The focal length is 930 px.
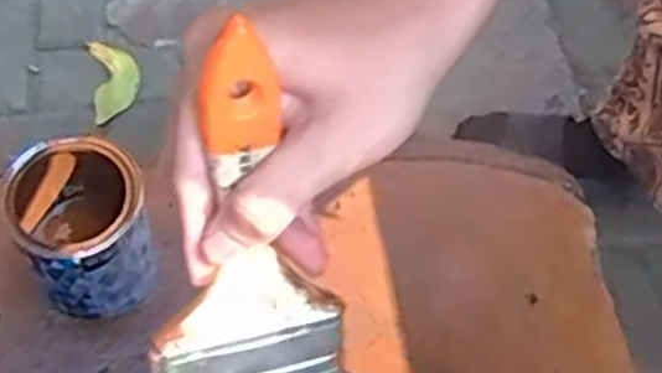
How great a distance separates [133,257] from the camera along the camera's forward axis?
2.377ft

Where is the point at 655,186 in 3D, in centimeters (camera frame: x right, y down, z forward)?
(35.9, 0.0, 106.3)

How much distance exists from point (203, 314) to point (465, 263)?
0.53 metres

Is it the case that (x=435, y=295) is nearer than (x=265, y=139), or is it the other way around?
(x=265, y=139)

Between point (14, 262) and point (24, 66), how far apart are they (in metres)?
0.62

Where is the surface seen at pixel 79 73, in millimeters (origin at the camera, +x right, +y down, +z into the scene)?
(-363, -163, 1330)

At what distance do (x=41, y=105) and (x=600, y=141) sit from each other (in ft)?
2.48

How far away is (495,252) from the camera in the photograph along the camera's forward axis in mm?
844

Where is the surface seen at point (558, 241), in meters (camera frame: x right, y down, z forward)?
(0.202, 0.048, 0.848)

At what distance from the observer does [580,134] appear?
3.916ft

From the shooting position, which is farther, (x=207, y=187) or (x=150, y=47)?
(x=150, y=47)

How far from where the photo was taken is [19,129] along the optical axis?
1.28m

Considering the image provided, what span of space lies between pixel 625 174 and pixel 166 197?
62.3cm

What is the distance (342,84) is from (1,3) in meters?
1.23

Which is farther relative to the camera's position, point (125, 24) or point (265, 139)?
point (125, 24)

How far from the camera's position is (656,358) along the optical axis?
108.1 cm

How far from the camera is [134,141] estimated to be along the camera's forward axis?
1261 millimetres

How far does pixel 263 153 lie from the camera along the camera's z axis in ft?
1.00

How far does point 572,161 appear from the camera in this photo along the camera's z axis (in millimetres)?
1193

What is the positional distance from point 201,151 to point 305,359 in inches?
4.15

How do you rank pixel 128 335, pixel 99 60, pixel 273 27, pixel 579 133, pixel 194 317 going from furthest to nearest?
pixel 99 60 > pixel 579 133 > pixel 128 335 > pixel 194 317 > pixel 273 27

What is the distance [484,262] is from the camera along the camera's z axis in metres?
0.84

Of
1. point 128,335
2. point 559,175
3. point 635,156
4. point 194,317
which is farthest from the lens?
point 635,156
